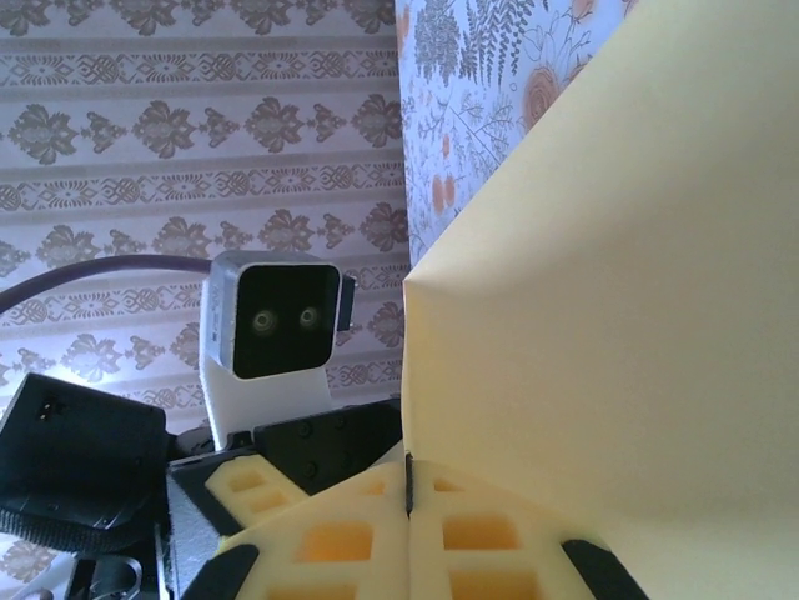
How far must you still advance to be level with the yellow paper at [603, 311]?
7.3 centimeters

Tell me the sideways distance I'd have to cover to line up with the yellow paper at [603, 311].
6.5 centimeters to the right

